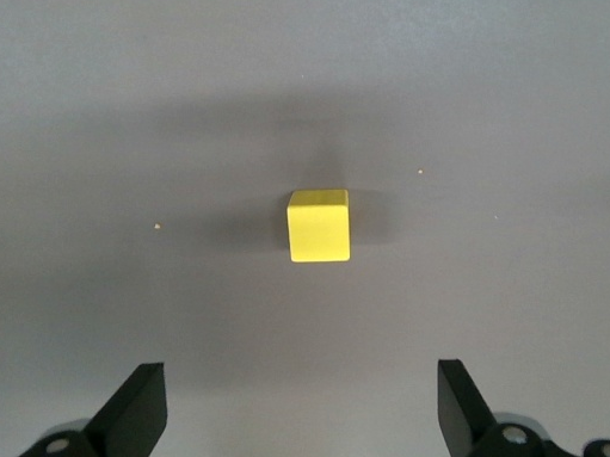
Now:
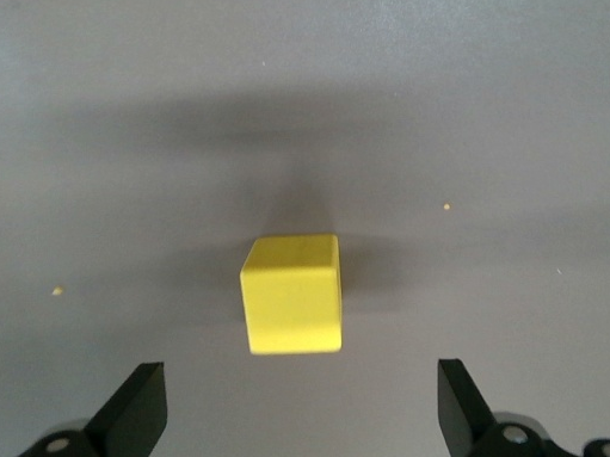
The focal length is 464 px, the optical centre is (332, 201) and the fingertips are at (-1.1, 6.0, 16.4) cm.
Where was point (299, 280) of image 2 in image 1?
[323, 213]
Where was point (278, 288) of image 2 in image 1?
[310, 218]
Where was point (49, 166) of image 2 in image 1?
[153, 142]
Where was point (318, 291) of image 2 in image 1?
[335, 220]
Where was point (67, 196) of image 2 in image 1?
[165, 161]
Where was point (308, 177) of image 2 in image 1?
[328, 150]
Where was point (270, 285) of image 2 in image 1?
[305, 216]
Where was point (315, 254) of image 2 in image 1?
[334, 198]
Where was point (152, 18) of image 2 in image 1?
[228, 46]
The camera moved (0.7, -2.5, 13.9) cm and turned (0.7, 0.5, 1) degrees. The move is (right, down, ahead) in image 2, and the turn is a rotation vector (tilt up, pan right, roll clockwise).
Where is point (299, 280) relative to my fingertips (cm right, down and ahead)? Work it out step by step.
Same point in image 1: (323, 213)
Lens distortion: small
With the camera's turn undone = (323, 213) rotated by (-0.7, -0.5, -1) degrees = (319, 219)
Shift in y = 219 - 280 = -61 px
Pixels from centre = 219 - 201 = 18 px
Depth = (focal length * move down - pixels from centre * move ahead) / shift = (464 * (-2.5) - 18 * 13.9) / (-61) = (-1160 - 250.2) / (-61) = -1410.2 / (-61) = 23.1 cm
Right of the camera = (x - centre x) * depth / focal length = (299 - 332) * 23.1 / 464 = -1.6 cm
Down from the camera = (y - centre y) * depth / focal length = (280 - 201) * 23.1 / 464 = 3.9 cm
From the fingertips = (right, down, depth) - fingertips = (-1.6, 3.9, 23.1) - (-1.1, 6.0, 16.4) = (-0.5, -2.1, 6.7) cm
Between the fingers? no
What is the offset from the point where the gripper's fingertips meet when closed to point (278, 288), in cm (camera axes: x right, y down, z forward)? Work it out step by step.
Same point in image 1: (310, 218)
Lens distortion: small
With the camera's turn undone = (310, 218) rotated by (-0.7, -0.5, -1) degrees = (306, 224)
Shift in y = 224 - 288 = -64 px
Pixels from centre = 224 - 201 = 23 px
Depth = (focal length * move down - pixels from centre * move ahead) / shift = (464 * (-2.5) - 23 * 13.9) / (-64) = (-1160 - 319.7) / (-64) = -1479.7 / (-64) = 23.1 cm
Right of the camera = (x - centre x) * depth / focal length = (278 - 332) * 23.1 / 464 = -2.7 cm
Down from the camera = (y - centre y) * depth / focal length = (288 - 201) * 23.1 / 464 = 4.3 cm
From the fingertips = (right, down, depth) - fingertips = (-2.7, 4.3, 23.1) - (-1.1, 6.0, 16.4) = (-1.6, -1.7, 6.7) cm
Between the fingers? no
